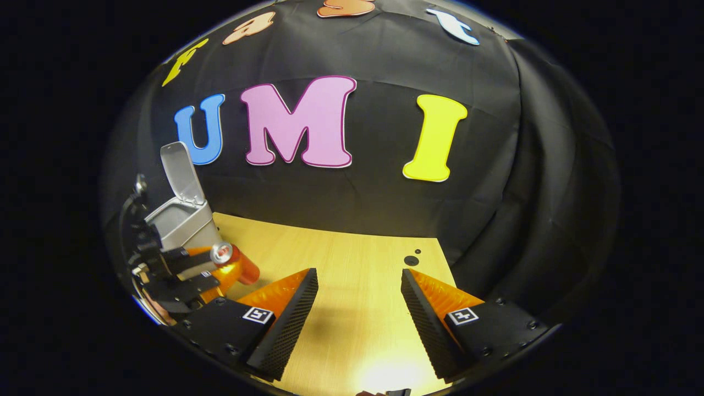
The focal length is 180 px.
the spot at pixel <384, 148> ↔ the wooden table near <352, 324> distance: 45.1cm
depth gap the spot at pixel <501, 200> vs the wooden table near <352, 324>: 12.7cm
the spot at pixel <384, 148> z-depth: 38.9cm
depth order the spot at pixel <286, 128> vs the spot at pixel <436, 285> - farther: the spot at pixel <286, 128>
